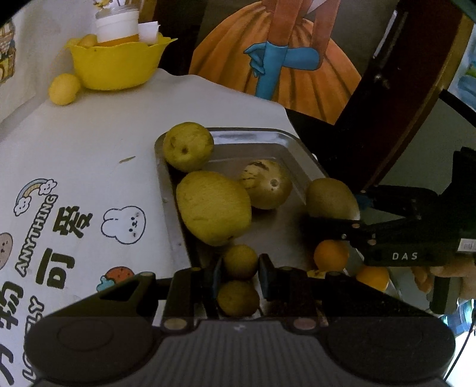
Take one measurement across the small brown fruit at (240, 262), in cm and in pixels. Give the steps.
Actual size ≈ 2.4 cm
Opposite edges: (240, 244), (240, 279)
Size in pixels = 279 − 244 = 35 px
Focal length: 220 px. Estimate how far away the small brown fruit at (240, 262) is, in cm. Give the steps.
Distance from the camera = focal length × actual size ÷ size in pixels = 220 × 2.4 ÷ 35 = 15.1 cm
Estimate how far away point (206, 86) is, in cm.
42.7
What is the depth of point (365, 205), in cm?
22.3
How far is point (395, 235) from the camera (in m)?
0.136
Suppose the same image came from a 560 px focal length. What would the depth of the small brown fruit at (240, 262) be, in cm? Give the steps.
Distance from the camera = focal length × actual size ÷ size in pixels = 560 × 2.4 ÷ 35 = 38.4 cm
